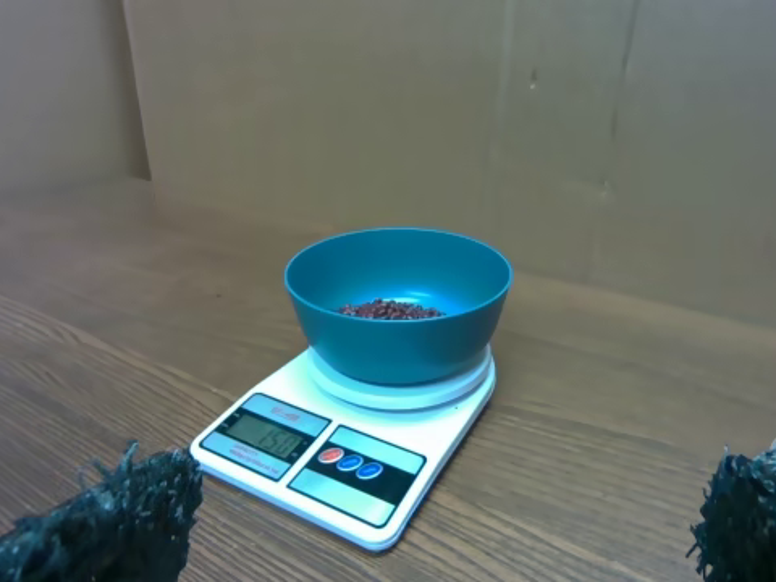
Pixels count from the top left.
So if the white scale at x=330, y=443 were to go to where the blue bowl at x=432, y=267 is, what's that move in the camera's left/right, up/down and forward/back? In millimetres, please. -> Right by 60 millimeters, up by 119 millimeters, forward by 129 millimeters
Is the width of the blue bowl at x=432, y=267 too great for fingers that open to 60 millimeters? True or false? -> True
